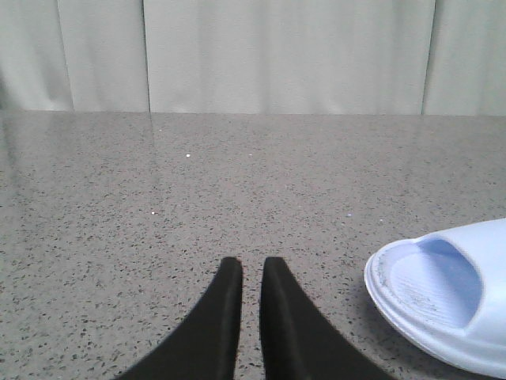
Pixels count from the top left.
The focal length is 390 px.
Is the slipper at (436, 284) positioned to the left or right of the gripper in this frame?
Right.
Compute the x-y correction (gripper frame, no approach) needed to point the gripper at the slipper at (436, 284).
Right by 10.3cm; down by 6.1cm.
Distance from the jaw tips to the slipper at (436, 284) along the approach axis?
8.3cm.
